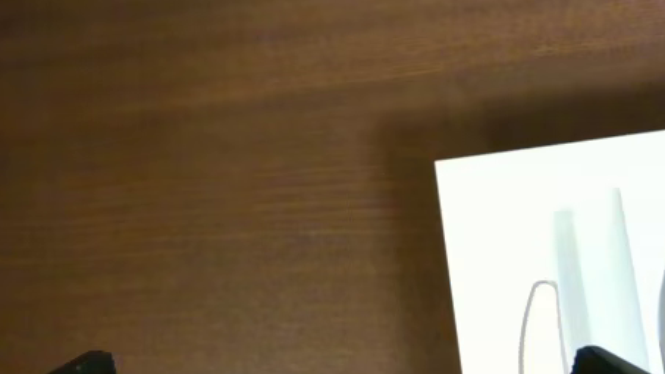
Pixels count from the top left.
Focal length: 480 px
Input: The surface at (156, 40) is how far from the camera?
Output: 367 millimeters, roughly.
Input: Is it the surface at (88, 43) or the surface at (444, 25) that's closer to the camera?
Output: Should be the surface at (444, 25).
Input: Could you work out the distance between the surface at (444, 25) and the surface at (253, 94)?
Output: 139 millimeters
Input: Is the surface at (166, 90) less than 200 millimeters out from the lens? Yes or no?
Output: No.
Input: Order the surface at (316, 320) and the surface at (576, 371) by distance to the camera: which is closest?
Output: The surface at (576, 371) is closer.
